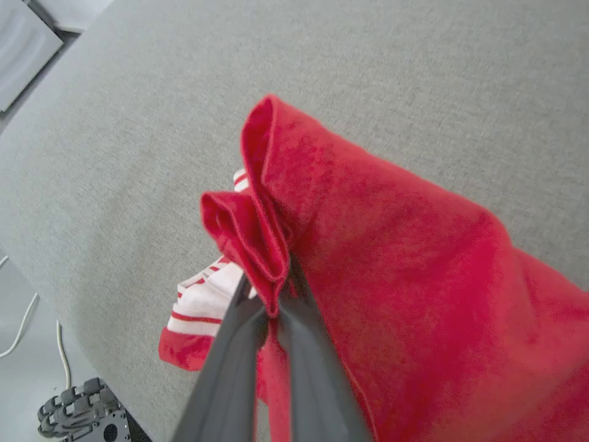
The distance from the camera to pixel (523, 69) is 20.9 centimetres.
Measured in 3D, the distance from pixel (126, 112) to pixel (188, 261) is 19.1 centimetres.
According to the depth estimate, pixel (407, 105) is 21.7 centimetres from the camera.
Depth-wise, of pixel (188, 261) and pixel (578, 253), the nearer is pixel (578, 253).
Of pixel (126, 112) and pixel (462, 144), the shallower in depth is pixel (462, 144).
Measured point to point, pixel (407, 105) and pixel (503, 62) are 7.2 centimetres apart.
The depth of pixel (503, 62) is 21.5 centimetres.
